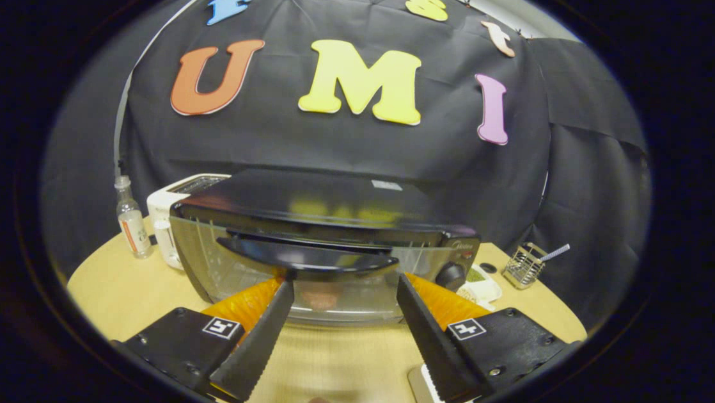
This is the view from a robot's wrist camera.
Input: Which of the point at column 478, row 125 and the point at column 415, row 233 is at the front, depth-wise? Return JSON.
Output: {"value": "point at column 415, row 233"}
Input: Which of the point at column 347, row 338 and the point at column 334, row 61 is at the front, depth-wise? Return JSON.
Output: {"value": "point at column 347, row 338"}
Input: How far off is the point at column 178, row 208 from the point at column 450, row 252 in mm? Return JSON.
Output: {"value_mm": 280}
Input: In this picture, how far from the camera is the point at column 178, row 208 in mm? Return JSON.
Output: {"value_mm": 147}
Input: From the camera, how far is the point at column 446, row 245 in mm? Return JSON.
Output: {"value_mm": 181}
